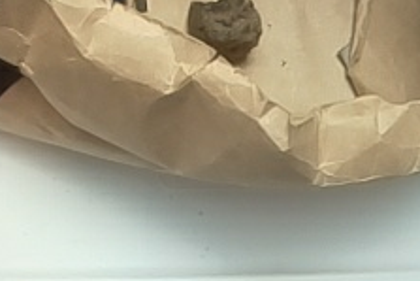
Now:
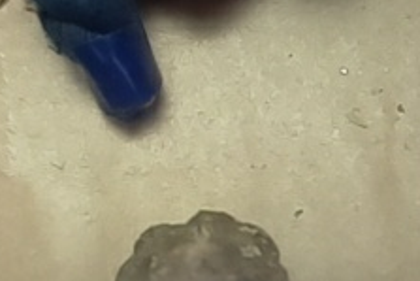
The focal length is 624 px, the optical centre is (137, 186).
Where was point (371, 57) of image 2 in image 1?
out of view
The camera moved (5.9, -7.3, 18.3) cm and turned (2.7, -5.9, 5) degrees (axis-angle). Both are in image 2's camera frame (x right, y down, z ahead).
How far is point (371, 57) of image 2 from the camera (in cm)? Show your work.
Match in image 1: out of view, so can't triangulate
Depth by eye ≈ 10.4 cm
